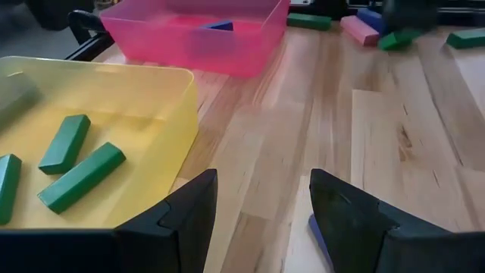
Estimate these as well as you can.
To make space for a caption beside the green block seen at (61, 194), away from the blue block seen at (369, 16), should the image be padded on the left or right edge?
left
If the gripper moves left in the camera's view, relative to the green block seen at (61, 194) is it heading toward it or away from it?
toward it
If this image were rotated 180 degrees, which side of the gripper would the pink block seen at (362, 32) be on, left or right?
left
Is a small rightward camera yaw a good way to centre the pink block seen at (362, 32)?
yes
